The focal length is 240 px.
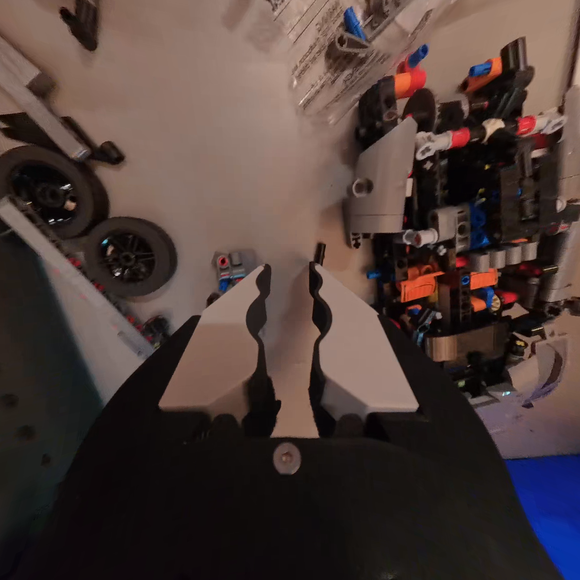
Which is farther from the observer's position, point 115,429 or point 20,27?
point 20,27

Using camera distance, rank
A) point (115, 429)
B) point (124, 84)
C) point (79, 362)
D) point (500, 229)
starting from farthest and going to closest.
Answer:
1. point (79, 362)
2. point (124, 84)
3. point (500, 229)
4. point (115, 429)

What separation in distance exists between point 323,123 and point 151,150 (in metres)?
0.097

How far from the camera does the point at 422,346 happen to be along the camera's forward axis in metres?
0.146

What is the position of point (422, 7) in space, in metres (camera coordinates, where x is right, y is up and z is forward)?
(0.071, 0.152, 0.131)

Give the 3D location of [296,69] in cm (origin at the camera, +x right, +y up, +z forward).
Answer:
(0.4, 11.9, 13.1)

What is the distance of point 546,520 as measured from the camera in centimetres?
17.6

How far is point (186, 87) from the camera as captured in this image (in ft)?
0.416

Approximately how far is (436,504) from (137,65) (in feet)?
0.650

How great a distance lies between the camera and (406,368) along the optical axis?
7.3 cm

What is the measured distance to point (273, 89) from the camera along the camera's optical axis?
0.435 feet

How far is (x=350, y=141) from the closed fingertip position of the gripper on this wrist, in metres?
0.082

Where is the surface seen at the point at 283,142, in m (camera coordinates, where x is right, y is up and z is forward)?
(-0.004, 0.085, 0.140)

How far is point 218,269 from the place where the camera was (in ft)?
0.461

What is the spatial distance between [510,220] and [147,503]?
14.7 cm

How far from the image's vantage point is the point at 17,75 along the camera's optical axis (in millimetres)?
109

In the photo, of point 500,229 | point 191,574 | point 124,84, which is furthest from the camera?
point 124,84

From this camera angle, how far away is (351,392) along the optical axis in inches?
2.61

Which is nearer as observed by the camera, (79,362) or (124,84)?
(124,84)

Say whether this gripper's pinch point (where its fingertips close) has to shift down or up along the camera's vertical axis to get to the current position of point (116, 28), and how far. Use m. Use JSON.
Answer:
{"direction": "up", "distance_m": 0.110}

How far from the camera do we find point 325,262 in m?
0.162

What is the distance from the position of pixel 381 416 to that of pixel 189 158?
0.151 meters

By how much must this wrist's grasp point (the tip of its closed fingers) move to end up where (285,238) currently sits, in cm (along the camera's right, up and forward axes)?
(-0.3, 1.8, 0.2)

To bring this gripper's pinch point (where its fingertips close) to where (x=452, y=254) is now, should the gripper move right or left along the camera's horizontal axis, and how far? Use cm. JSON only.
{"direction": "right", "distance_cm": 7.7}

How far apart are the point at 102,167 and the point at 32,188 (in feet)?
0.107

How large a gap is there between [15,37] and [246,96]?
4.18 inches

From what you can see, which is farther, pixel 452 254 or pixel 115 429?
pixel 452 254
